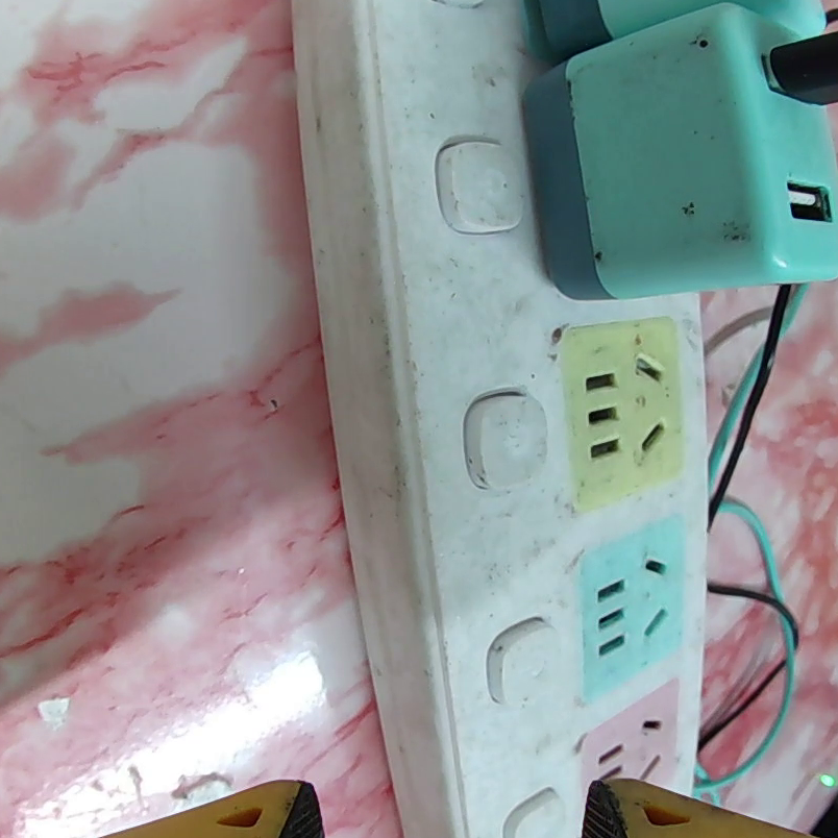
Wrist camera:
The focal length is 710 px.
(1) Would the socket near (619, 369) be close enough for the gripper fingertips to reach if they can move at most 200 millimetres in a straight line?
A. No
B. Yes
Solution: B.
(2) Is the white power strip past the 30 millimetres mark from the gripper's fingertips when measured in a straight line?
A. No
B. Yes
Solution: B.
